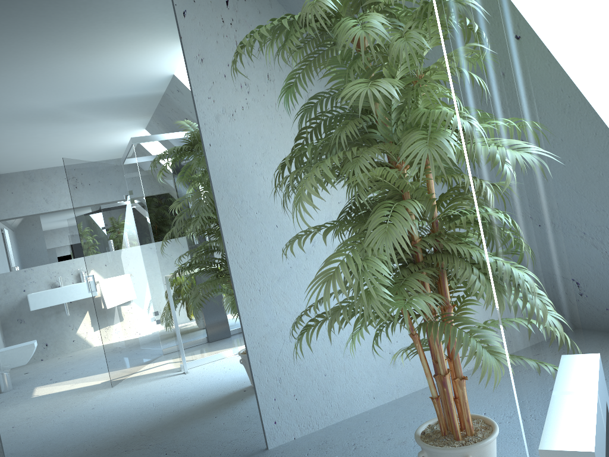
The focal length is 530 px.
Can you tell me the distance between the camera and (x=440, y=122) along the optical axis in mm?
1393

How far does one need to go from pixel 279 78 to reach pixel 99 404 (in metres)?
1.82

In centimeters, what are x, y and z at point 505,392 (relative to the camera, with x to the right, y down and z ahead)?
(103, 84, 271)

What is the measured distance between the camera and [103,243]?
240cm

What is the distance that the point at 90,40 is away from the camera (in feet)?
8.00

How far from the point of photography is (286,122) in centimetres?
279

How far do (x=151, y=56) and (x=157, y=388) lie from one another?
1.58 metres

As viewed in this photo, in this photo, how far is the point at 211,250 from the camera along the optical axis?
259 cm

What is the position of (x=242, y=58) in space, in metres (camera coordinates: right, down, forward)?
(-0.32, -0.88, 2.72)

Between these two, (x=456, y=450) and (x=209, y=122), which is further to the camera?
(x=209, y=122)

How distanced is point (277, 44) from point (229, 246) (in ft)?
3.33

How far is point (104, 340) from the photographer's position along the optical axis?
2.37 m

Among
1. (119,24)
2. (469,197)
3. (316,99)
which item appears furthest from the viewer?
(119,24)

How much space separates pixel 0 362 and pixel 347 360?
164cm

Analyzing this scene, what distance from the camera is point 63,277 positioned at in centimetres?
232

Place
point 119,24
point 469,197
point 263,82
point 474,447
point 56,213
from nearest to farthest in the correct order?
point 474,447, point 469,197, point 56,213, point 119,24, point 263,82

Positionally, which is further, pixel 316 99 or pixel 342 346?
pixel 342 346

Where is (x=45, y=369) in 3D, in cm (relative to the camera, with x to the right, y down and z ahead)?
(-111, 60, 226)

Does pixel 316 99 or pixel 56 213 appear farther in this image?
pixel 56 213

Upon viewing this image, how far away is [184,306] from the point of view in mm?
2521

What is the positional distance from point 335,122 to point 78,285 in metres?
1.35

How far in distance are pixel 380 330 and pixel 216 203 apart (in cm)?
112

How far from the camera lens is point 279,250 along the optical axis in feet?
8.94
